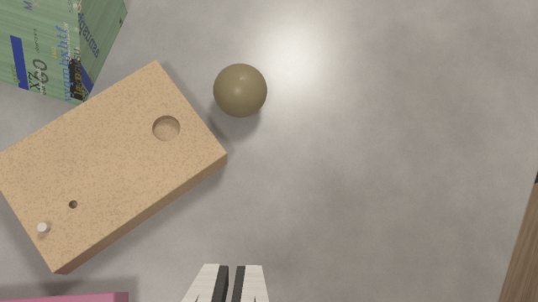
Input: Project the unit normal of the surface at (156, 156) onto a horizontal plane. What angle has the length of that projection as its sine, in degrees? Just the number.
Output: 0
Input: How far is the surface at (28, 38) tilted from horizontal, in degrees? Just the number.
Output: 59
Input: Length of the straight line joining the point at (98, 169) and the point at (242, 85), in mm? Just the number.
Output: 112
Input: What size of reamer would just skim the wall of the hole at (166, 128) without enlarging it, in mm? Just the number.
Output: 19
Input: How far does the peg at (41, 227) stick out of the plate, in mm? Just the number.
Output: 7
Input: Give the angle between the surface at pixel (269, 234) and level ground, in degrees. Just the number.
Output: 0
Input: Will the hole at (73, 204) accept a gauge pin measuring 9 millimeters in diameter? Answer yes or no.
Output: No
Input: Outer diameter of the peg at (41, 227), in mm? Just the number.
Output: 6
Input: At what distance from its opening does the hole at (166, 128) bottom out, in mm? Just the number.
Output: 7
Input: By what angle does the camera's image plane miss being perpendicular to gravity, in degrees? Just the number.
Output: 18
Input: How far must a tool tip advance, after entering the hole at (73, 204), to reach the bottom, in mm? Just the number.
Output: 6
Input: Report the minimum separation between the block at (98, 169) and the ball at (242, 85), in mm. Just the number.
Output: 17
